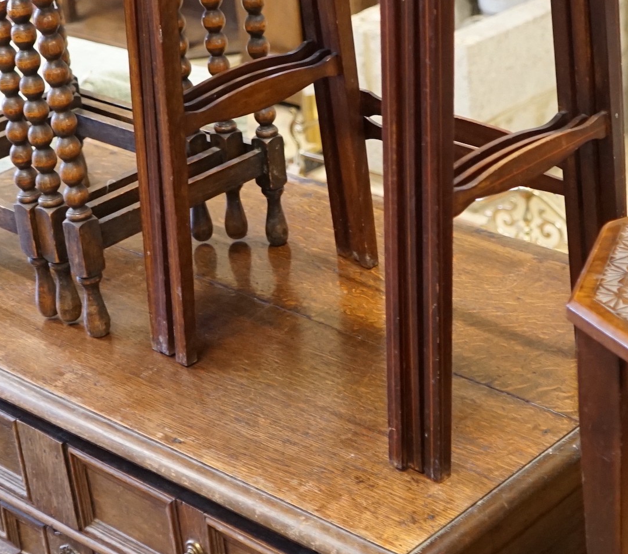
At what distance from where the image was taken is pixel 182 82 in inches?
58.4

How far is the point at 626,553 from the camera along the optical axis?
3.74 feet

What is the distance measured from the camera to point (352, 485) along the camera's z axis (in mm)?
1296

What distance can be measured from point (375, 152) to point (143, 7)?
82.0 inches

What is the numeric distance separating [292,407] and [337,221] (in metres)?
0.32

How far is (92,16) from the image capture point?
493 centimetres

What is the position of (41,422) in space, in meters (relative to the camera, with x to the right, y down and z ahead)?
(-0.30, 0.16, 1.56)

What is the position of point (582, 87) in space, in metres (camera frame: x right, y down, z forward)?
(0.26, -0.19, 1.35)

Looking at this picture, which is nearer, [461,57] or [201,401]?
[201,401]

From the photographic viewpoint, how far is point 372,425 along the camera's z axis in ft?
4.54

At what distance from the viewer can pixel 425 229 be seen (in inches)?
47.2

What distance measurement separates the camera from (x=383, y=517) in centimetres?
124

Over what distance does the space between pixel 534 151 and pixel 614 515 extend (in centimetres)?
35

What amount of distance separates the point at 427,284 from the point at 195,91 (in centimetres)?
37

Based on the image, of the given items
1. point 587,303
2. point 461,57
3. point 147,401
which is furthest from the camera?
point 461,57

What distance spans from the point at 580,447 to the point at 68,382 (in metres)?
0.61

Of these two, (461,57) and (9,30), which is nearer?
(9,30)

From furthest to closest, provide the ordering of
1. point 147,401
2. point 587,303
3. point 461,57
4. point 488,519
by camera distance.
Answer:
point 461,57
point 147,401
point 488,519
point 587,303

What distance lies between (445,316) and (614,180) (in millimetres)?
280

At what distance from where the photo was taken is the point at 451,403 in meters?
1.32

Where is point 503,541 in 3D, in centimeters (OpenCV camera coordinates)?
(18, 25, 131)

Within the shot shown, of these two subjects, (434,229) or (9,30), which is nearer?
(434,229)

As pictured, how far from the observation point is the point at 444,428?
1.27 metres
